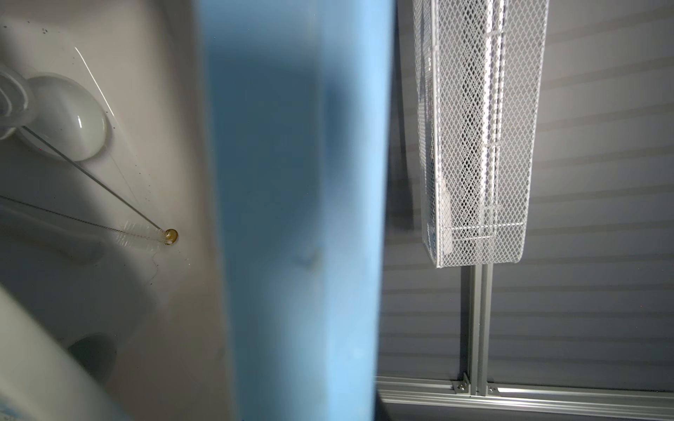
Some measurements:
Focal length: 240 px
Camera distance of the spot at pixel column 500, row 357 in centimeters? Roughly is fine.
51 centimeters
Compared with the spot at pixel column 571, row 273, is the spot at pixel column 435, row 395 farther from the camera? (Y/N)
Y
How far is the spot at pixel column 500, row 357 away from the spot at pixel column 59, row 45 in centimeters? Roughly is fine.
83 centimeters
